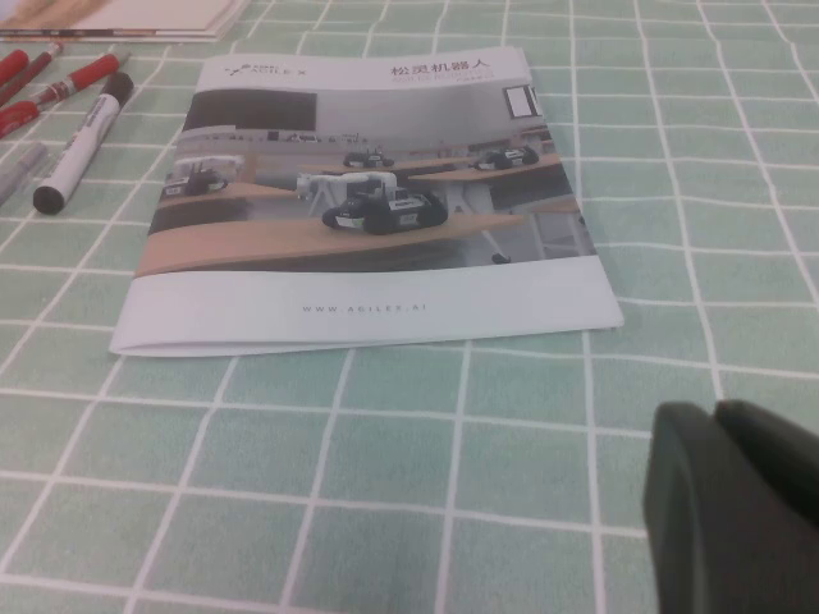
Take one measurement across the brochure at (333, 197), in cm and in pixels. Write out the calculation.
True size ≈ 21.0 cm
Edge pixels: (156, 210), (568, 182)
Size in pixels = √((568 - 156)² + (210 - 182)²) = 413 px
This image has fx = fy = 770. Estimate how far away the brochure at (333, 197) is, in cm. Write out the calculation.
Depth = focal length · true size / size in pixels = 770 · 21.0 / 413 = 39.2 cm
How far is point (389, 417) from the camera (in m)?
0.29
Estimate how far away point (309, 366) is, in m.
0.31
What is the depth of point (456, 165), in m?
0.42
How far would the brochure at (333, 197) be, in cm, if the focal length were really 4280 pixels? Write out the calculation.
Depth = focal length · true size / size in pixels = 4280 · 21.0 / 413 = 217.6 cm
